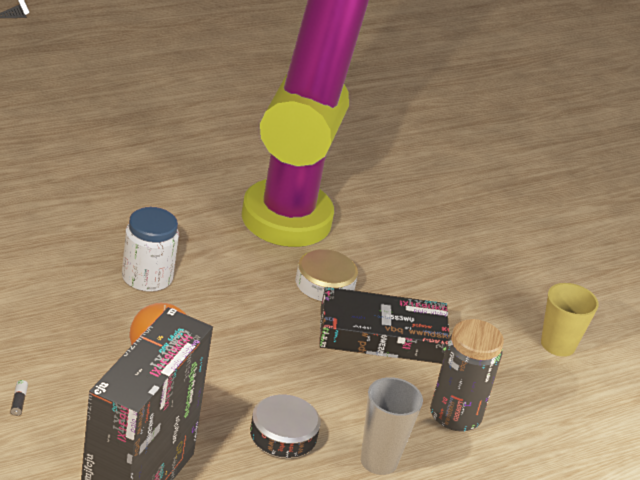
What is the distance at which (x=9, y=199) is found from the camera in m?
2.21

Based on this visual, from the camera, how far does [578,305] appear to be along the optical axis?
6.968 ft

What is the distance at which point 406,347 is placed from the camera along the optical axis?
204.7 centimetres

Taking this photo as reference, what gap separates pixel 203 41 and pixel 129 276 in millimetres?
706

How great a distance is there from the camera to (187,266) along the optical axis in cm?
214.6

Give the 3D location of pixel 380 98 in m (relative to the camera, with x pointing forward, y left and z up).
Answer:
(2.599, -0.103, 0.241)

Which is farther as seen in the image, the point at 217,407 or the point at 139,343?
the point at 217,407

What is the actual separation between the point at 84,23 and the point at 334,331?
2.940 ft

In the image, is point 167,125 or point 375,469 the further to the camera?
point 167,125

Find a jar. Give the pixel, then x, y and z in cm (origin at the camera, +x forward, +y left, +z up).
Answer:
[150, 249], at (203.8, 22.7, -1.3)

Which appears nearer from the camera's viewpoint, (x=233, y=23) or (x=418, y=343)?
(x=418, y=343)

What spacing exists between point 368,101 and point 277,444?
0.89 m

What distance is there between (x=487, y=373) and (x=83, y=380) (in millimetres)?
509

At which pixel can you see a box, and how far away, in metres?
(149, 403), 1.627 metres

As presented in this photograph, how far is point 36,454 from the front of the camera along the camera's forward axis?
5.948ft

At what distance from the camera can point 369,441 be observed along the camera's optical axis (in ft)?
6.07

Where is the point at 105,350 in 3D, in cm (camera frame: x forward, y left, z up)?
(197.9, 27.9, -14.3)

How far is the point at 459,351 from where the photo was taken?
189.1 cm

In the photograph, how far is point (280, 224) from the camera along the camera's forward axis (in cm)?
220.2
